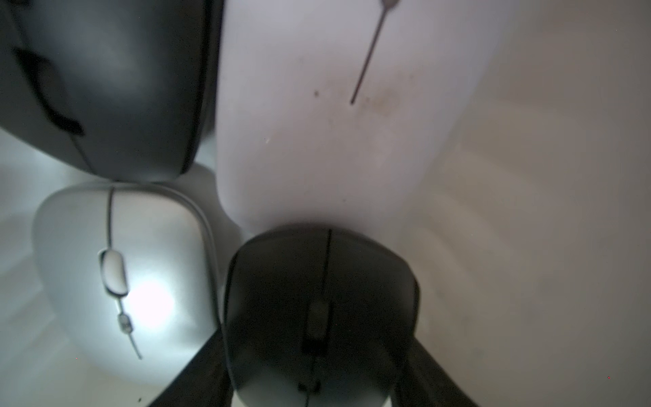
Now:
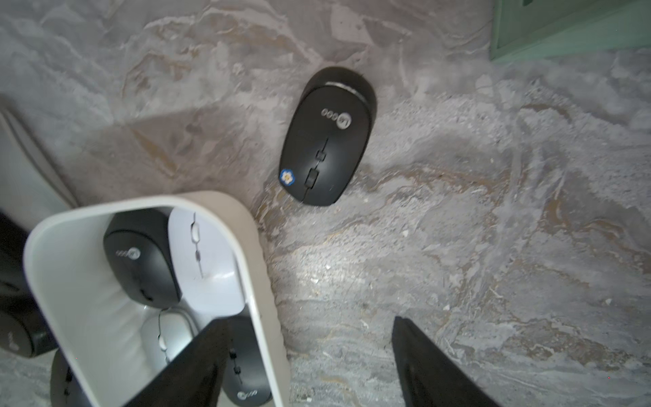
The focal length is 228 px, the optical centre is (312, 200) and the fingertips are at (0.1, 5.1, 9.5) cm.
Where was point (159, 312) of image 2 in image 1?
[111, 185]
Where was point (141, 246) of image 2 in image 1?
out of view
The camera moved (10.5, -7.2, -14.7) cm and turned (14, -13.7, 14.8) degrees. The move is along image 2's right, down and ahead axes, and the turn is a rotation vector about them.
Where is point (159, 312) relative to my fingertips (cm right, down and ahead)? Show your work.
Same point in image 1: (111, 185)
Lens distortion: small, but non-square pixels can throw off triangulation
Estimated depth ~ 22.6 cm
Right of the camera ~ -15.1 cm
Down from the camera ~ 10.4 cm
From the fingertips = (right, down, depth) - fingertips = (-15.1, 10.4, 22.6) - (0.1, 5.1, 9.5) = (-15.2, 5.3, 13.1) cm
Would closing now pinch that exact spot? no
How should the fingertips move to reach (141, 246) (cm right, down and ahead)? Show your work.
Same point in image 1: out of view, so can't triangulate
Estimated depth ~ 18.8 cm
Right of the camera ~ -14.1 cm
Down from the camera ~ 3.5 cm
From the fingertips = (right, down, depth) - fingertips = (-14.1, 3.5, 18.8) - (0.1, 5.1, 9.5) = (-14.2, -1.6, 9.3) cm
Would closing now pinch that exact spot? no
